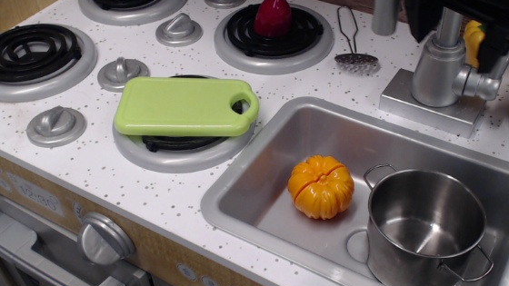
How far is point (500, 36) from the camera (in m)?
0.345
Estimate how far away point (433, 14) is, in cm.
40.3
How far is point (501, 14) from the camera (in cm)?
35.1
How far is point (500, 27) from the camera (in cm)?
34.3
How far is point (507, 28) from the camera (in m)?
0.341
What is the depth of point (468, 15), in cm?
36.6
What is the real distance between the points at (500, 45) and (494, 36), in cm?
0.7
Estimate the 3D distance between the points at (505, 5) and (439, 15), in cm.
8.5
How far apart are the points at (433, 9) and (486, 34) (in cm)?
5.9
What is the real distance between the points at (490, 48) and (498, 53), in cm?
0.6
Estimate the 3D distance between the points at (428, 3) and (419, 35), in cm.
2.7
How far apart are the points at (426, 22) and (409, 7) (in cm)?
2.2
